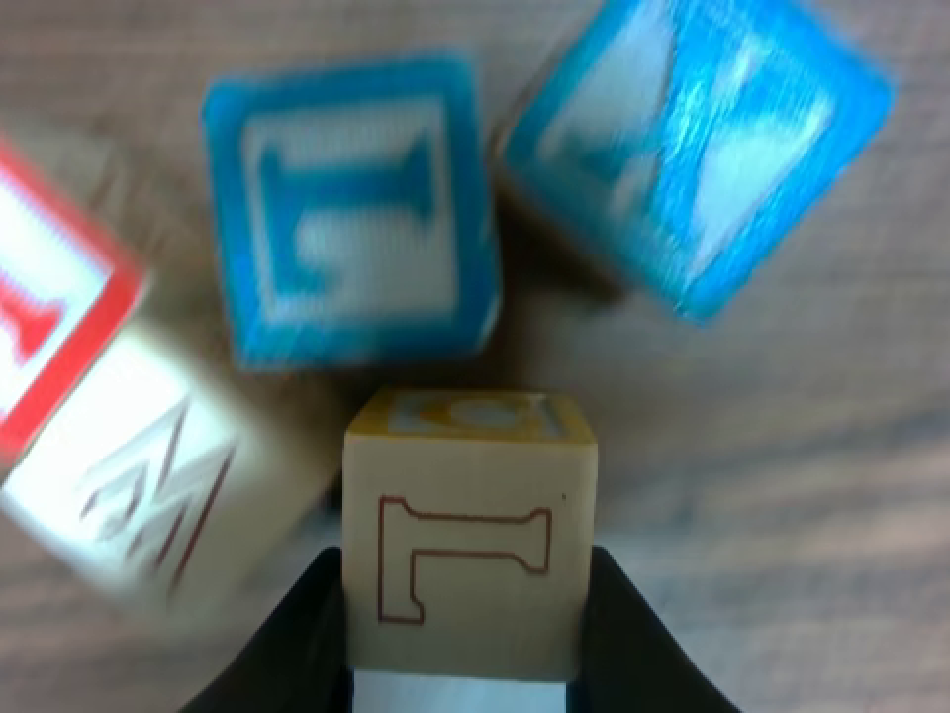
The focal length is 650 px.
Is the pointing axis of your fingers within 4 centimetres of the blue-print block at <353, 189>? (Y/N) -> N
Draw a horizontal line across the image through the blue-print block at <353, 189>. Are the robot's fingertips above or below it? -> below
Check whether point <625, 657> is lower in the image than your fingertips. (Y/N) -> Y
